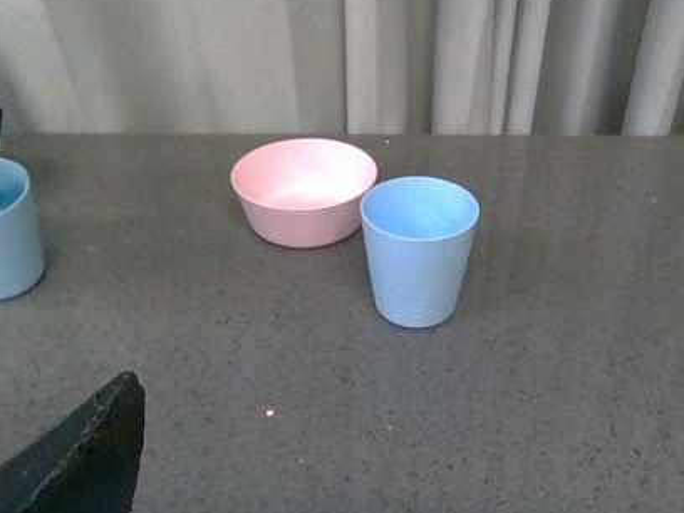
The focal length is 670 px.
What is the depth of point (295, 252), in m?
0.539
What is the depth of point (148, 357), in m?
0.437
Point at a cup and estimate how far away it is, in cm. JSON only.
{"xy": [419, 220], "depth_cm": 47.8}
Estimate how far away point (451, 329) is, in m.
0.461
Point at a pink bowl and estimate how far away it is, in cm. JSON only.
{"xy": [300, 186], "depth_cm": 61.0}
